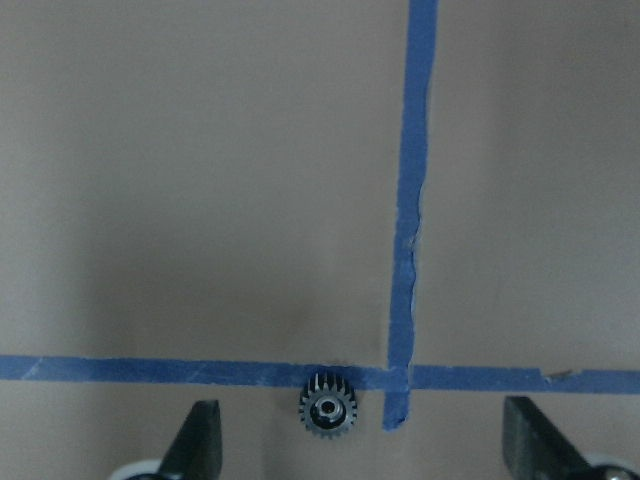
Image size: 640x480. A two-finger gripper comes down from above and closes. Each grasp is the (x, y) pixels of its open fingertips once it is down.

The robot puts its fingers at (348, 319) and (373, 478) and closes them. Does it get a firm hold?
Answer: No

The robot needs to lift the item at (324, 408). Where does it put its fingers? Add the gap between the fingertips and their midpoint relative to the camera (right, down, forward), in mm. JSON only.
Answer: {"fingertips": [[270, 405], [384, 400]], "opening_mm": 44, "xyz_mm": [2, 62, 178]}

